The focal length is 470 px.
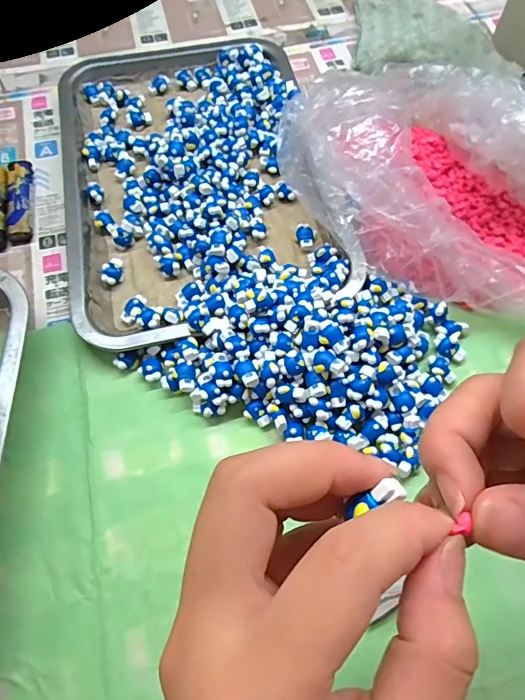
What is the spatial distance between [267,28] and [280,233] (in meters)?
0.275

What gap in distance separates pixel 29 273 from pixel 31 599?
0.749 feet

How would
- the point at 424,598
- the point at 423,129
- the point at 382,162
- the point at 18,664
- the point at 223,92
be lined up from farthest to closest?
the point at 223,92
the point at 423,129
the point at 382,162
the point at 18,664
the point at 424,598

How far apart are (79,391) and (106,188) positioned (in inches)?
7.24

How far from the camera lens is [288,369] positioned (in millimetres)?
293

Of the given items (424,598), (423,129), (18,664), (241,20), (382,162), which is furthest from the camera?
(241,20)

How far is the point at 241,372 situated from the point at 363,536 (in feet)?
0.616

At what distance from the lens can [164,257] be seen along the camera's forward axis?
352 mm

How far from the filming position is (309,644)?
100 millimetres

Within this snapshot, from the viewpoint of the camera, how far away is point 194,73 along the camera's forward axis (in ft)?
1.486

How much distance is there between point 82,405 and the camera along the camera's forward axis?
1.033 feet

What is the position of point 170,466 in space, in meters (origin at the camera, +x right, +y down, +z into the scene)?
(-0.058, 0.074, 0.298)

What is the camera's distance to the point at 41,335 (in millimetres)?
339

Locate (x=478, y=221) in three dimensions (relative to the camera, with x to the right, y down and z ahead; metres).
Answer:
(0.163, -0.097, 0.356)

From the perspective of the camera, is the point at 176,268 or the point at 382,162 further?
the point at 176,268

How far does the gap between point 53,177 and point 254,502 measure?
1.278 ft

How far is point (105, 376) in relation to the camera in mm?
325

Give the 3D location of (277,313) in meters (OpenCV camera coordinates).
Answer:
(0.010, -0.023, 0.302)

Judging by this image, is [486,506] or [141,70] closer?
[486,506]

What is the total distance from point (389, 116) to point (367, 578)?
290 millimetres

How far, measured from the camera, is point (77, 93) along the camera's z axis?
43.3 cm

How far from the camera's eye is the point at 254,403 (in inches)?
11.91
